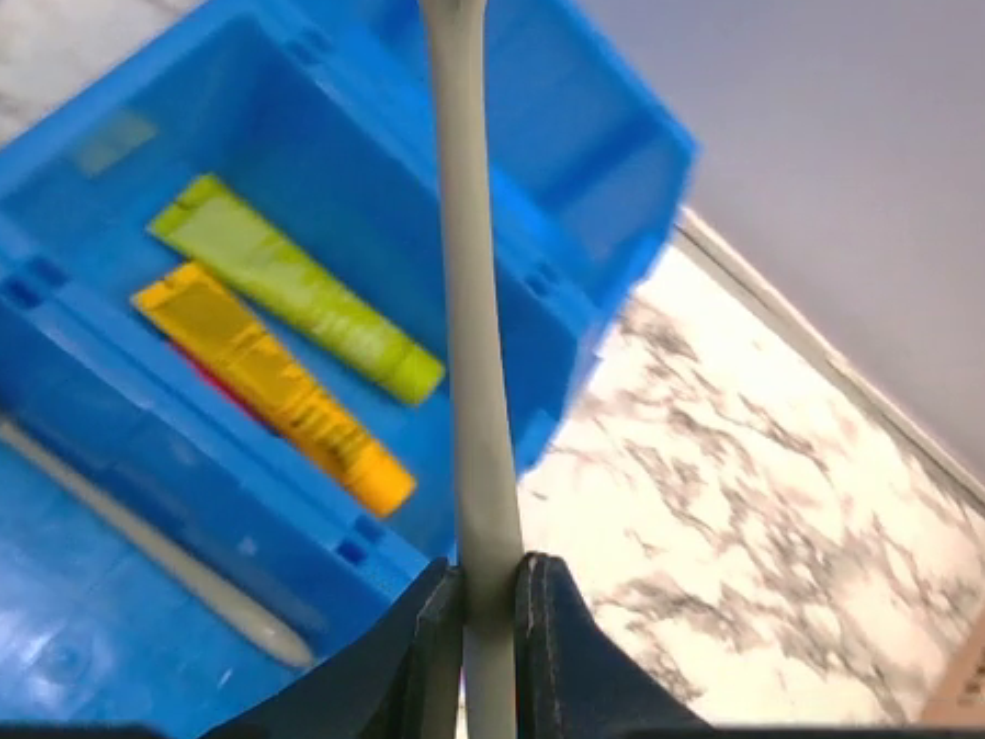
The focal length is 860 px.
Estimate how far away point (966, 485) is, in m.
0.770
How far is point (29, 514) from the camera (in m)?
0.349
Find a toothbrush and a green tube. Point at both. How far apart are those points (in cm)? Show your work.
Toothbrush: at (483, 439), depth ≈ 12.9 cm
Green tube: at (209, 224), depth ≈ 41.1 cm
Difference in the image plane ≈ 18.6 cm
Depth difference = 41.1 - 12.9 = 28.2 cm
Straight-line distance = √(difference in the image plane² + depth difference²) = √(18.6² + 28.2²) = 33.8 cm
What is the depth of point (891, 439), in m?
0.718
